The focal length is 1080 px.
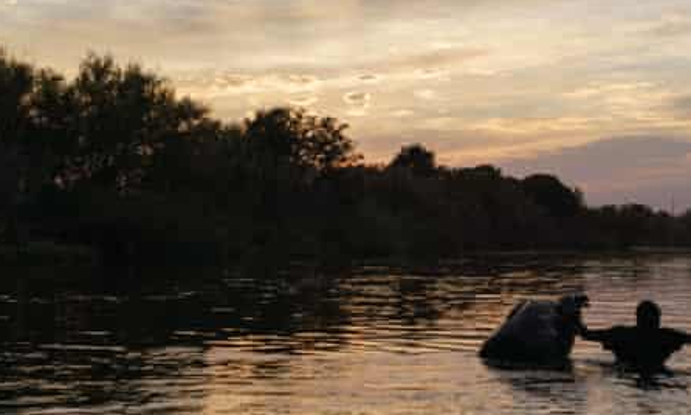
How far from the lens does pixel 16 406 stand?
15517mm

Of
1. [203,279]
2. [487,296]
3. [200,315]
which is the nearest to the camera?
[200,315]

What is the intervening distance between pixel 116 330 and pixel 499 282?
27.6 metres

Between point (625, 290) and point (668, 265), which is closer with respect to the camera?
point (625, 290)

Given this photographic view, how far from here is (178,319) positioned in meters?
31.1

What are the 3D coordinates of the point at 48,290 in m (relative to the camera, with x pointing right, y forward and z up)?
(-12.15, 45.51, -3.36)

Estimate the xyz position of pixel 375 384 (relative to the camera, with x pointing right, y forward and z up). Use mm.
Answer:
(505, 17700, -2865)

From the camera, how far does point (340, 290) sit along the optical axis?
47.1m

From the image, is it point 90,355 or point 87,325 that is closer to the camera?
point 90,355

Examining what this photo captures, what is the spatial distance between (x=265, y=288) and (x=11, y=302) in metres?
12.9

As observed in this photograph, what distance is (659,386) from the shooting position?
1756 cm

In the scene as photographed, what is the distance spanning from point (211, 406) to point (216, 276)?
44412 millimetres

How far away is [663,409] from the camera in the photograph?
15.1 metres

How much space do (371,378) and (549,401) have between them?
3723 mm

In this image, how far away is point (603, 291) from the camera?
43405 mm

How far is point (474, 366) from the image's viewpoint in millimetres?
20313

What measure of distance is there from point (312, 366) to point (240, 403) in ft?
15.1

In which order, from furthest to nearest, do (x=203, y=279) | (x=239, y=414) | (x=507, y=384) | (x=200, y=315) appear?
(x=203, y=279)
(x=200, y=315)
(x=507, y=384)
(x=239, y=414)

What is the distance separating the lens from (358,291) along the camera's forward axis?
1795 inches

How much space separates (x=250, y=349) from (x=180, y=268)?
1905 inches

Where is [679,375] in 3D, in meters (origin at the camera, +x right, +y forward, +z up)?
(5.91, 18.96, -2.98)

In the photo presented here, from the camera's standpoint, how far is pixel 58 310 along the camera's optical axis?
113 feet

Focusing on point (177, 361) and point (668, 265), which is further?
point (668, 265)
